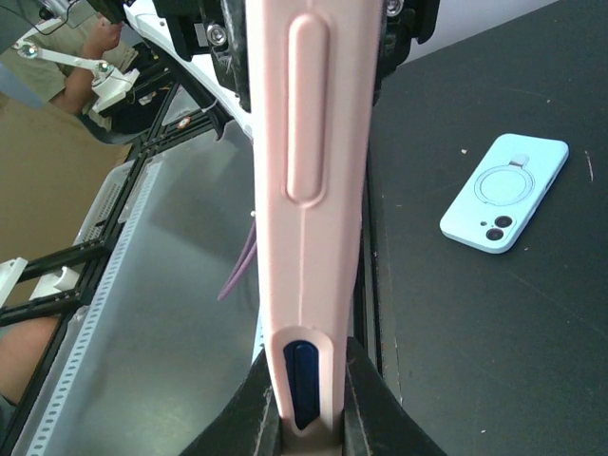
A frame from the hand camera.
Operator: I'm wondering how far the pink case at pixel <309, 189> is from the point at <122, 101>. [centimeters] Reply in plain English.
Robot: Between the point at <122, 101> and the pink case at pixel <309, 189>, the distance is 154.7cm.
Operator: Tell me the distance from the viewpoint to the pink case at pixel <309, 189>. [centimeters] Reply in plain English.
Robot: The pink case at pixel <309, 189> lies at roughly 5.2cm from the camera.
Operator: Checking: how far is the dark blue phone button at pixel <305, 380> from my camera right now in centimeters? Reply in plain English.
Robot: The dark blue phone button at pixel <305, 380> lies at roughly 6.6cm from the camera.
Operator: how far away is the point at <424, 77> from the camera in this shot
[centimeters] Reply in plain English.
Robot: The distance between the lens and the point at <424, 77> is 58.7cm.
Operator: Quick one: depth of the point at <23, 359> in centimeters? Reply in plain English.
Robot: Along the camera's viewing axis, the point at <23, 359> is 66.0cm out.
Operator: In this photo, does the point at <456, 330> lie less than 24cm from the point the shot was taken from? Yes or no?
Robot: No
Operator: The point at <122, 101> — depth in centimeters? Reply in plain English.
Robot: The distance between the lens and the point at <122, 101> is 136.9cm.
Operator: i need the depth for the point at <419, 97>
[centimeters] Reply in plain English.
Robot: The point at <419, 97> sits 56.5cm from the camera.
